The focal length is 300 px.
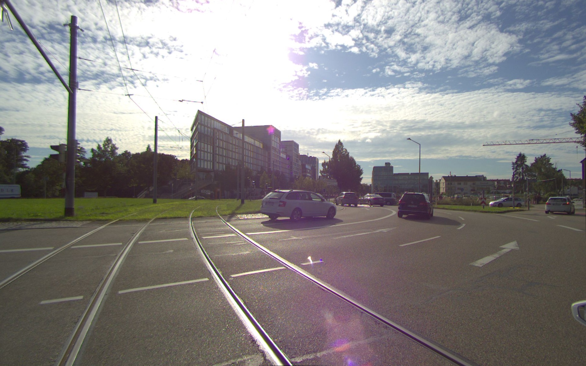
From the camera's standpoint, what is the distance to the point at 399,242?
835 cm

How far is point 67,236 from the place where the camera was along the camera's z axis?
851 centimetres

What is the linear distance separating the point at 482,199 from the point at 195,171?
1560 inches

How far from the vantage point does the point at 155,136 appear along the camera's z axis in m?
30.7

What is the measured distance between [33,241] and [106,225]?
2.98 metres

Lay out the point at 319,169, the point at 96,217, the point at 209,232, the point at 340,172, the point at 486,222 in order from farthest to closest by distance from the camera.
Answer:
1. the point at 319,169
2. the point at 340,172
3. the point at 486,222
4. the point at 96,217
5. the point at 209,232

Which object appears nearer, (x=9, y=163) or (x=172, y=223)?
(x=172, y=223)

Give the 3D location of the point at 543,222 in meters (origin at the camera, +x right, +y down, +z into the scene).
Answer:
(12.61, 1.80, 15.27)

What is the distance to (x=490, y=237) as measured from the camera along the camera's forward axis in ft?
31.0

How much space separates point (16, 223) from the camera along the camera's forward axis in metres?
10.8

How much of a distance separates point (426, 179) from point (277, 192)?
103 ft

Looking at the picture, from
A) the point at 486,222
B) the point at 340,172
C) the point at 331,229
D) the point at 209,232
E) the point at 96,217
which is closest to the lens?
the point at 209,232

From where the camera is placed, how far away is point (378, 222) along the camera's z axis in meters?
13.5

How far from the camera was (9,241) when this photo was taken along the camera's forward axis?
7576 millimetres

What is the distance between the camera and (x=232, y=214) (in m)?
15.3

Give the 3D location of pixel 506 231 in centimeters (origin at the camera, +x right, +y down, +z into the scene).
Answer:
(786, 165, 1119)

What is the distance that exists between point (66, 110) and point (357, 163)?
67851mm

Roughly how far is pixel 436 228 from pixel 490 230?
190 cm

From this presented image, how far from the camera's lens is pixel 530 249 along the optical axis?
25.2ft

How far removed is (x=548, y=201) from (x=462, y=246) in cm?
2672

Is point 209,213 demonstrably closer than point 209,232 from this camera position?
No

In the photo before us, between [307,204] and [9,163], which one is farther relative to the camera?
[9,163]

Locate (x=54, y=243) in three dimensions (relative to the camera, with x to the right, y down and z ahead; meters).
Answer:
(-6.00, 1.41, 7.50)
